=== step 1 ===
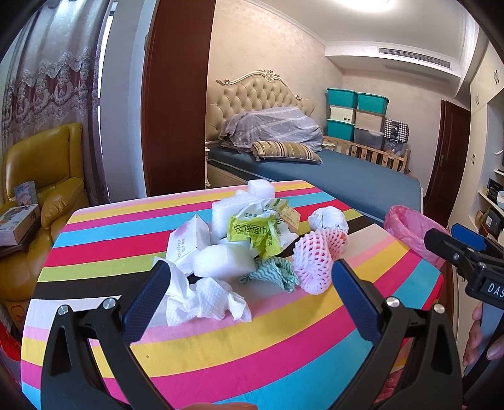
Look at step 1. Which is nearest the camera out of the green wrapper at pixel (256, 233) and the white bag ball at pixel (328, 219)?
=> the green wrapper
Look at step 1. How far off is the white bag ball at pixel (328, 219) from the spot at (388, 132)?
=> 130.0 in
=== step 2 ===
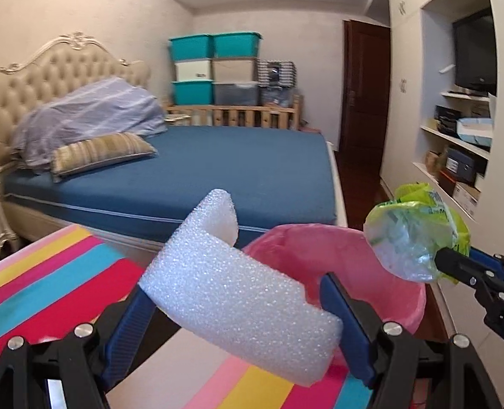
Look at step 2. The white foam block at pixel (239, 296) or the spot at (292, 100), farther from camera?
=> the spot at (292, 100)
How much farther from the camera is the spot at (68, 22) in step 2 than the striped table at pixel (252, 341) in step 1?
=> 50.3 in
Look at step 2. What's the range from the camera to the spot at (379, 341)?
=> 2.8 in
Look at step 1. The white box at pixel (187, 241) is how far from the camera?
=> 10.7 in
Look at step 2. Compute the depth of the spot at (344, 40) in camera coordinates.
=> 124.1 in
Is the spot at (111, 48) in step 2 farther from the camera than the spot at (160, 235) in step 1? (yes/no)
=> yes
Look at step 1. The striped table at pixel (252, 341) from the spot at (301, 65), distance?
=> 142.1 in
